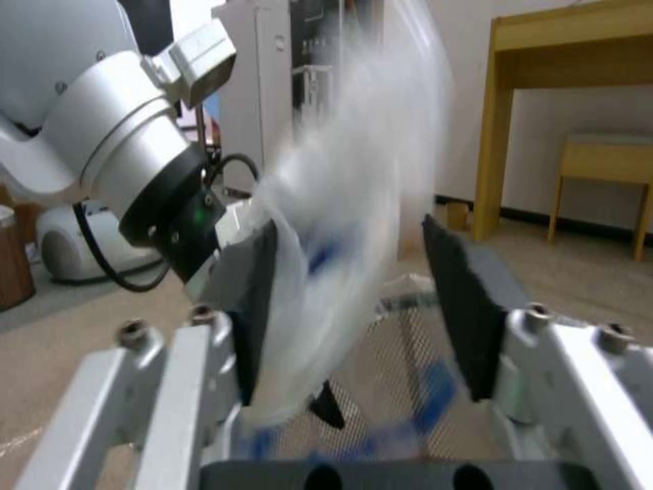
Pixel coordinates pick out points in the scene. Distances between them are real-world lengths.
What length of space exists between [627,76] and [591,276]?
0.74 m

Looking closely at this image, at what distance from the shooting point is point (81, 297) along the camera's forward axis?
1.32m

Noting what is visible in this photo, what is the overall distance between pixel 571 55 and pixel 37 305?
94.75 inches

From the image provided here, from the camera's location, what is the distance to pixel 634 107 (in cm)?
151.8

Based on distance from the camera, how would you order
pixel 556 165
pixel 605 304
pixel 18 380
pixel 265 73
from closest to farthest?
pixel 18 380 < pixel 605 304 < pixel 556 165 < pixel 265 73

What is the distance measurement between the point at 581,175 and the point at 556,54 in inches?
17.27

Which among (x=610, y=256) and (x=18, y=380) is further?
(x=610, y=256)

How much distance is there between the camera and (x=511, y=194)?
6.316 ft

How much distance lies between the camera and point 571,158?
59.24 inches

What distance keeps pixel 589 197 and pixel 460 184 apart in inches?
25.87

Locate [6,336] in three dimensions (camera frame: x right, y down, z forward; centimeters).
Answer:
(-107.8, 23.2, 109.6)

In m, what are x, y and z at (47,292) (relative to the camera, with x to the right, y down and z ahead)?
(-1.190, 0.153, 1.381)

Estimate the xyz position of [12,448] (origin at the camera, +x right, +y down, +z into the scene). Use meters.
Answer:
(-0.677, 0.329, 0.703)

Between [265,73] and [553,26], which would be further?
[265,73]

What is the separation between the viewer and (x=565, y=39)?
54.08 inches

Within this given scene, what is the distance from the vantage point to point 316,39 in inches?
120.44

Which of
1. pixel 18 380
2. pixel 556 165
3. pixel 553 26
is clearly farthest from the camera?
pixel 556 165

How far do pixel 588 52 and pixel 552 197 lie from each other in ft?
1.83

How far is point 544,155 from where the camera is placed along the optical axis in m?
1.78

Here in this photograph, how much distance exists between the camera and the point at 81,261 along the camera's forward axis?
4.603 ft

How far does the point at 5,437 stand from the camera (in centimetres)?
73.0

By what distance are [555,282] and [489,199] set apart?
507 mm

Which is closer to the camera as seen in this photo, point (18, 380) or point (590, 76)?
point (18, 380)
